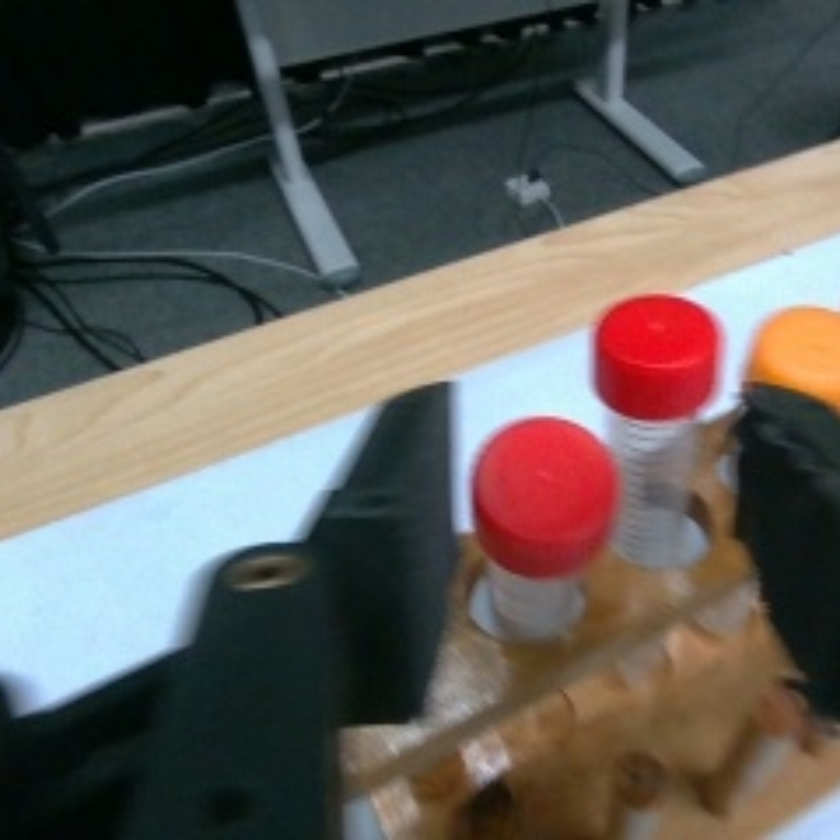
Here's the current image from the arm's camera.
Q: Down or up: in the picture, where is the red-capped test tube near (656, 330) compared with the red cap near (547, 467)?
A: Up.
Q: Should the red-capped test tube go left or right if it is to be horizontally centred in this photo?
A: Left.
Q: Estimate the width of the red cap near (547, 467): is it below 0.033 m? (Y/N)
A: Y.
